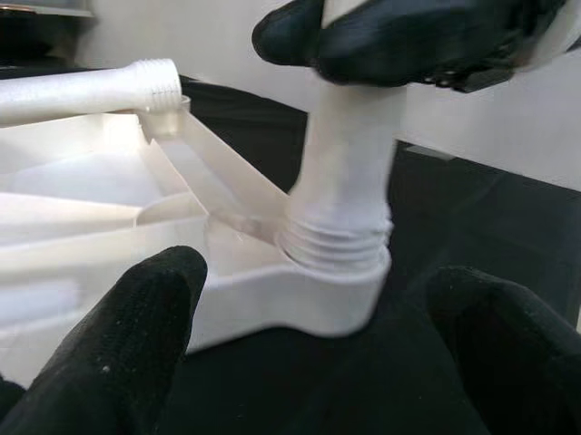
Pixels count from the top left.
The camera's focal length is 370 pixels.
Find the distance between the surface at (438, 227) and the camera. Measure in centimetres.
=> 30.2 cm
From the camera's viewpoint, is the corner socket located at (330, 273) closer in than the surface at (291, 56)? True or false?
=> false
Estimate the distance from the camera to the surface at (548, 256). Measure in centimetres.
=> 28.0 cm
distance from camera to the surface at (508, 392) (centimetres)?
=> 7.0 cm
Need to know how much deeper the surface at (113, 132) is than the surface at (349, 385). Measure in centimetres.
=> 17.8 cm
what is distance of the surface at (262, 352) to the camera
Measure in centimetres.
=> 17.1 cm
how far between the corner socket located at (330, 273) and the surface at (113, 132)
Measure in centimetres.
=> 27.2 cm
